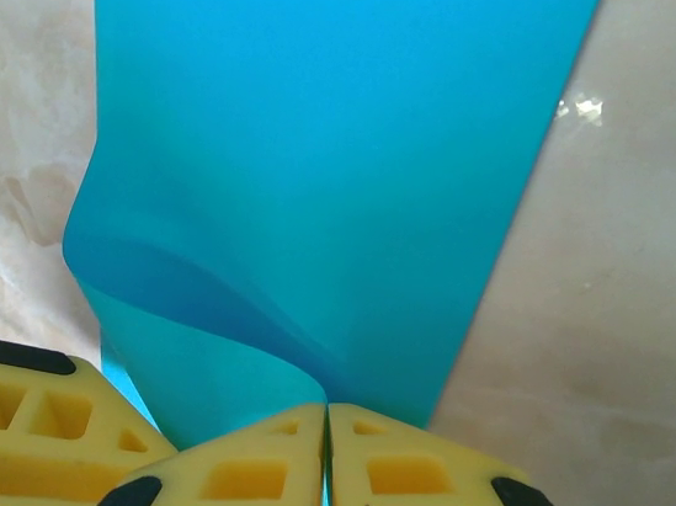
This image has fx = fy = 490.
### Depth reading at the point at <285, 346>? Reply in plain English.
The range from the camera to the point at <285, 346> is 103 millimeters.

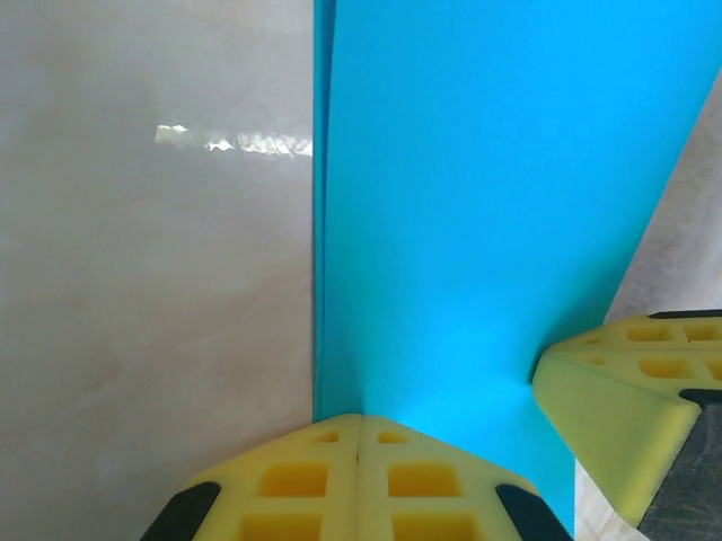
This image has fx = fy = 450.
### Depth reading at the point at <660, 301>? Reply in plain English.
The range from the camera to the point at <660, 301> is 136 millimeters.

